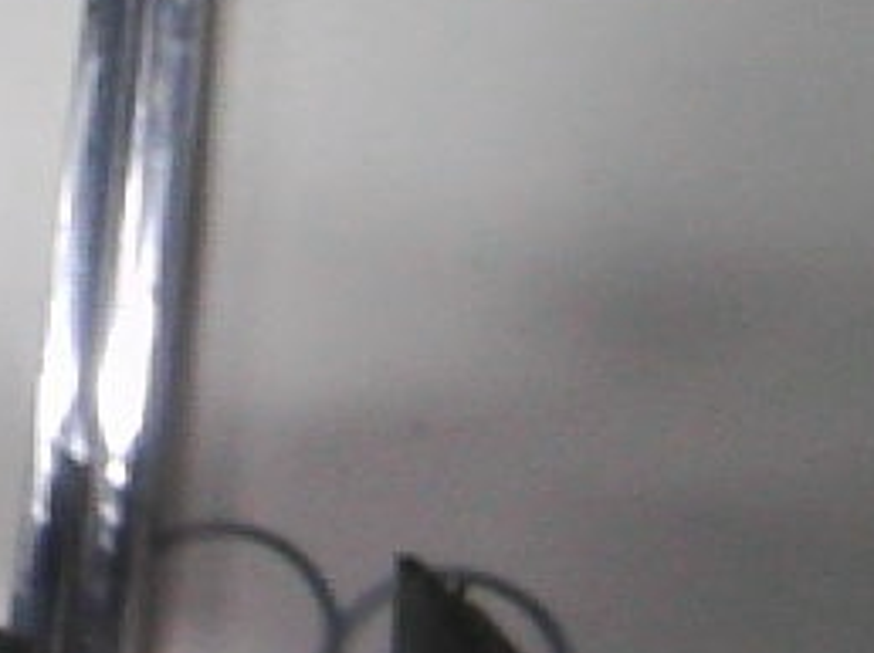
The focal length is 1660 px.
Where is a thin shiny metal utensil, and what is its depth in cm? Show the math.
Pixel: (127, 194)
Opposite edges: (51, 294), (183, 309)
Size in the image = √((183 − 51)² + (309 − 294)²) = 133 px
Actual size ≈ 1.2 cm
Depth = focal length × actual size ÷ size in the image = 1660 × 1.2 ÷ 133 = 15.0 cm
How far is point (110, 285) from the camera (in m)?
0.154
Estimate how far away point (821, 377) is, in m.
0.144
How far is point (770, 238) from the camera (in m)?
0.142
